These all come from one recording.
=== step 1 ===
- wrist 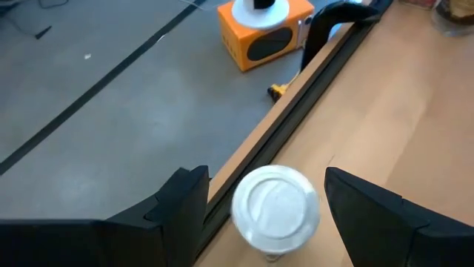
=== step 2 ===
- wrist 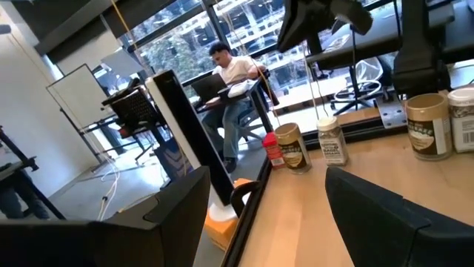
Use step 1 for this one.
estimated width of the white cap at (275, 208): 4 cm
